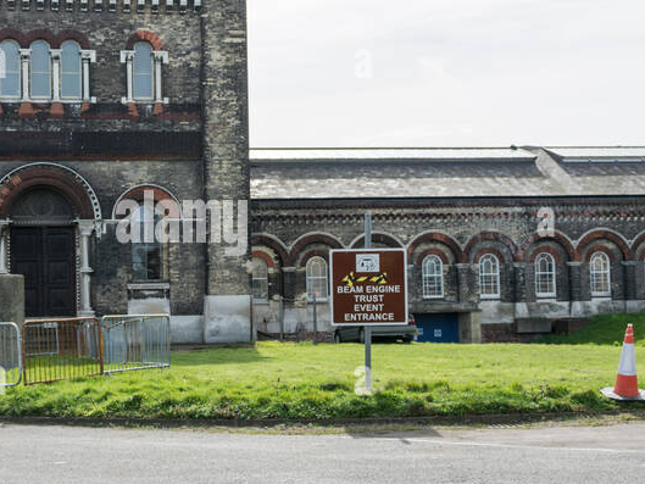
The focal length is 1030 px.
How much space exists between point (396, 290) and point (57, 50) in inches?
587

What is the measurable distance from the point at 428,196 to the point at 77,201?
14223 mm

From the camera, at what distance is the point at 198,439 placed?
1189cm

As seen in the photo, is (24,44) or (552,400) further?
(24,44)

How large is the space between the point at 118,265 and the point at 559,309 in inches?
676

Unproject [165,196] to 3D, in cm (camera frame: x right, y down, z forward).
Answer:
(-413, -119, 2680)

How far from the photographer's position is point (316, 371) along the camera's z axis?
17.4m

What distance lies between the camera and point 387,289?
49.2ft

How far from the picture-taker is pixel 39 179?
84.9 ft

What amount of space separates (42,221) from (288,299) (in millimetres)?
9863

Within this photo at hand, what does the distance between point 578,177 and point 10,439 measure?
30.7 meters

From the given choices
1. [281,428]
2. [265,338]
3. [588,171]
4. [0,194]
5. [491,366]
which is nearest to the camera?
[281,428]

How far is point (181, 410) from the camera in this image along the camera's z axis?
13608 millimetres

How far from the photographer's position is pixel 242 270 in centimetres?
2714

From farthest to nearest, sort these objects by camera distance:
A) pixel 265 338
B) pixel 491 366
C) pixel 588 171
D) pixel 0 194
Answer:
pixel 588 171
pixel 265 338
pixel 0 194
pixel 491 366

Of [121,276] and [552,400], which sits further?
[121,276]

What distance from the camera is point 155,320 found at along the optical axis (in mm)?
18824

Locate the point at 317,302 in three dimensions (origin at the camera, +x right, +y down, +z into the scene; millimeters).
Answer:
(-189, 1904, 32354)

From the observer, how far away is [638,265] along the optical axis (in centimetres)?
3810

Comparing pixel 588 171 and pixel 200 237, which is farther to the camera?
pixel 588 171

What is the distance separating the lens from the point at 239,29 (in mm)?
27698

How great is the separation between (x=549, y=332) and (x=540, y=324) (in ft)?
1.35

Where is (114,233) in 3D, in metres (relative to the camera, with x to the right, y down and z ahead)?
(-5.41, -0.23, 26.36)
